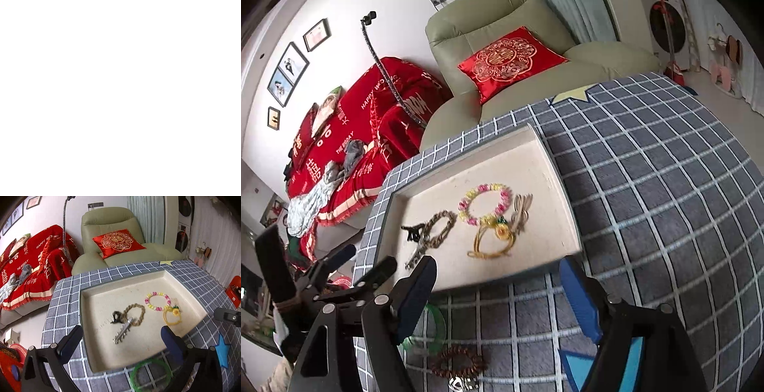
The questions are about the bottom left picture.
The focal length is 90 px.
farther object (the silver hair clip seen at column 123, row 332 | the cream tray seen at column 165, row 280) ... the cream tray
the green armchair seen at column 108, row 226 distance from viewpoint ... 0.85 m
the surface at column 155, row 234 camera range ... 0.91 m
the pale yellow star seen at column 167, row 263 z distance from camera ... 0.40 m
